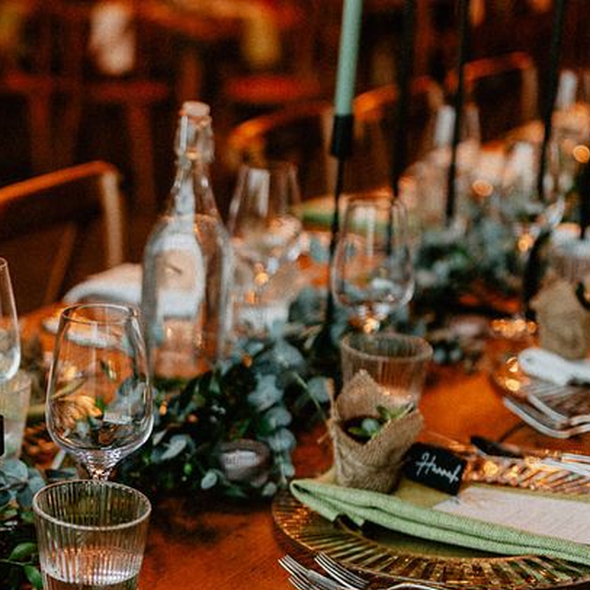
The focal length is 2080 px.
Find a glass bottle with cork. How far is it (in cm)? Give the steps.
Position in the image: (188, 262)
Edges: (182, 375), (196, 102)
Span in pixels = sqrt((196 - 182)^2 + (375 - 102)^2) = 273 px
Actual span: about 28.7 cm
Distance from the camera = focal length * actual span / span in pixels = 2080 * 28.7 / 273 = 218.7 cm
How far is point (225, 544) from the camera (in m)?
1.731
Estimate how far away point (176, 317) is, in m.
2.184
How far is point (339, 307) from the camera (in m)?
2.171
